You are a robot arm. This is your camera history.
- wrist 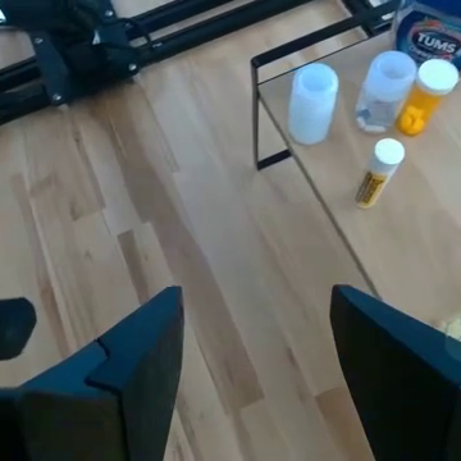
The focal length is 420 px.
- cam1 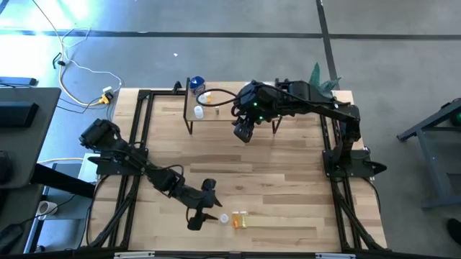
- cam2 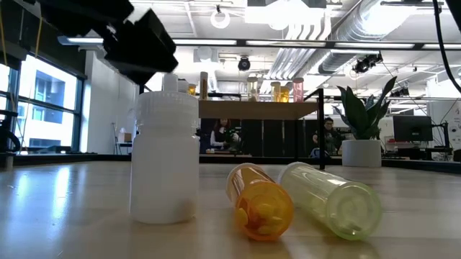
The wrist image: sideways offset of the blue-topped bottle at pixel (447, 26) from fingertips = right by 15.1 centimeters
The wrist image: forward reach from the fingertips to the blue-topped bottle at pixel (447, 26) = 23.6 centimeters
